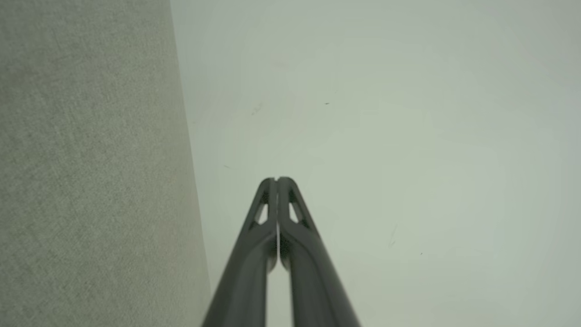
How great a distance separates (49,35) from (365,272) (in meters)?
0.987

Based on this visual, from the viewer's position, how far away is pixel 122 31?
20.8 centimetres

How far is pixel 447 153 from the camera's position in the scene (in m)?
0.765

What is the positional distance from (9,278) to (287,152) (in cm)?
63.0

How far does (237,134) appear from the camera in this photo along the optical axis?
0.694 meters

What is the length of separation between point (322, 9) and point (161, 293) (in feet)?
1.890

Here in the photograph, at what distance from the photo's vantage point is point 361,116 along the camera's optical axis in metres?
0.699

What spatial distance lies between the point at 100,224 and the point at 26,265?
56 millimetres

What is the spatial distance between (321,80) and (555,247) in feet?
2.612

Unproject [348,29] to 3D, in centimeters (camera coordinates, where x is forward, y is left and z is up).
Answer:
(60.2, -12.3, 28.3)

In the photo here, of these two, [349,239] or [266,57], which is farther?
[349,239]

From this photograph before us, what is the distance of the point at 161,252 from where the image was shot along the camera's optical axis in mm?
278

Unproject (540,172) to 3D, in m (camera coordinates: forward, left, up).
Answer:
(0.785, -0.673, -0.024)

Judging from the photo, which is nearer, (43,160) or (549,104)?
(43,160)

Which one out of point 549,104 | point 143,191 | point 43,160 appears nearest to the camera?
point 43,160

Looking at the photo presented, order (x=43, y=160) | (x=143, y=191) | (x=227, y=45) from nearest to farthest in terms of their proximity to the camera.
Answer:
(x=43, y=160)
(x=143, y=191)
(x=227, y=45)

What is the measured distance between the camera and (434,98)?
2.267 ft

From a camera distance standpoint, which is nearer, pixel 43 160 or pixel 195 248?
pixel 43 160

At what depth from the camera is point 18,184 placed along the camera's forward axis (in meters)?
0.120

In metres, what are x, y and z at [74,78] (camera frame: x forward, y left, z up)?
(0.156, 0.128, 0.051)

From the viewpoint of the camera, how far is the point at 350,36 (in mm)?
609

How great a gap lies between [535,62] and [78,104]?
2.857ft

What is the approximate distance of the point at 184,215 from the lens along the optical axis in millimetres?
348
